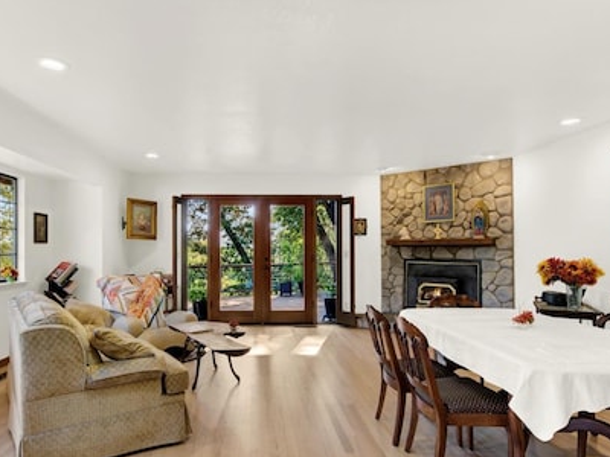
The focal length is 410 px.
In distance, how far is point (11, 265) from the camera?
4.10m

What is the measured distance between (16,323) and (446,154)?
489 centimetres

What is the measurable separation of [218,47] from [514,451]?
2.61 metres

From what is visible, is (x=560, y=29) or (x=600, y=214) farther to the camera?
(x=600, y=214)

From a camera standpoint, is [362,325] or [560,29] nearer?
[560,29]

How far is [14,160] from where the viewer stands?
3.56 meters

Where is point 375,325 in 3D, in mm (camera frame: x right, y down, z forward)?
(474, 676, 2892)

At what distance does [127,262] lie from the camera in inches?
238

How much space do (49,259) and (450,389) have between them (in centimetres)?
453

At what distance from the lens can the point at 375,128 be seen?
4.18m

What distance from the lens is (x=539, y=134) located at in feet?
15.1

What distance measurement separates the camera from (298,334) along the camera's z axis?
590 centimetres

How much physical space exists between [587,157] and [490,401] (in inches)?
130

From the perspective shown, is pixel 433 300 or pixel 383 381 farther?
pixel 433 300

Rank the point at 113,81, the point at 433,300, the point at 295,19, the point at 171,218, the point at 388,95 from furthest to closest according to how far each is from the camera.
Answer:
the point at 171,218 > the point at 433,300 > the point at 388,95 > the point at 113,81 > the point at 295,19

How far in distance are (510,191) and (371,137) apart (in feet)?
7.61

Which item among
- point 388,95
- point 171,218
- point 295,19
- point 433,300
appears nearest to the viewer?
point 295,19

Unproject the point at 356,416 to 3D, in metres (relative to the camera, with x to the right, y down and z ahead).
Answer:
(0.37, 1.41, 3.06)

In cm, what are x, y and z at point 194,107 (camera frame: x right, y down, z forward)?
(-92, -98, 335)

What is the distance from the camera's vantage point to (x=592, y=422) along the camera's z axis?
2.26 metres

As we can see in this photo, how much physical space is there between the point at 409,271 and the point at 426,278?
259 mm

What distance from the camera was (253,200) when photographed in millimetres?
6543

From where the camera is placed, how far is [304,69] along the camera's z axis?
272 cm
